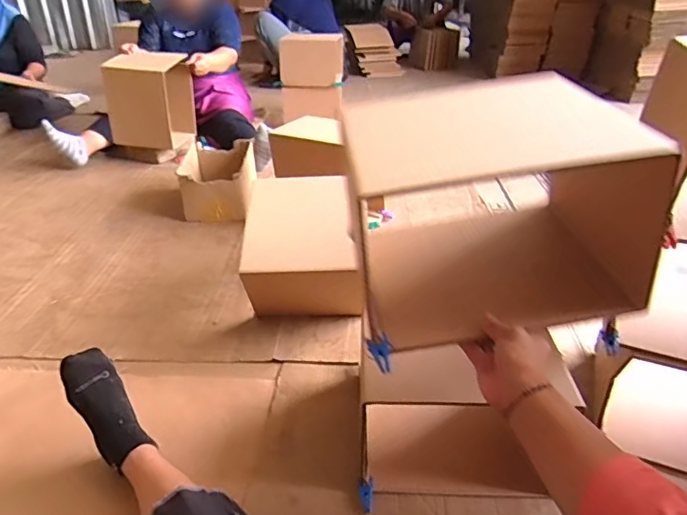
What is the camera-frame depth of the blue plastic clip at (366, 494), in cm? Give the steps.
Opposite edges: (366, 479), (366, 514)
Physical size parallel to the image plane ~ 5.1 cm
Size in pixels = 514 - 479 = 35 px
Focal length ~ 510 px
Depth = focal length * physical size / size in pixels = 510 * 5.1 / 35 = 74.3 cm
